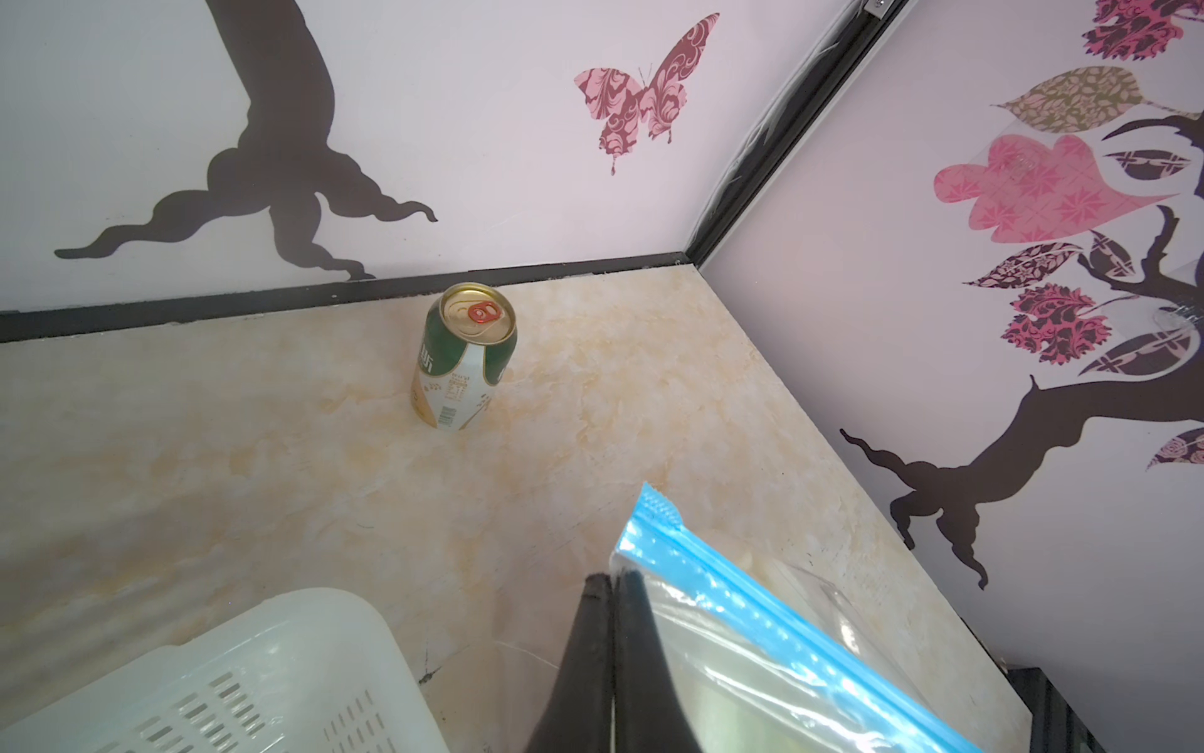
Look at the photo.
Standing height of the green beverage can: 11.4 centimetres
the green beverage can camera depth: 28.5 centimetres
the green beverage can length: 11.5 centimetres
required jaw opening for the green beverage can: 6.0 centimetres
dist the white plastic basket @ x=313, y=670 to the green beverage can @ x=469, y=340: 17.8 centimetres
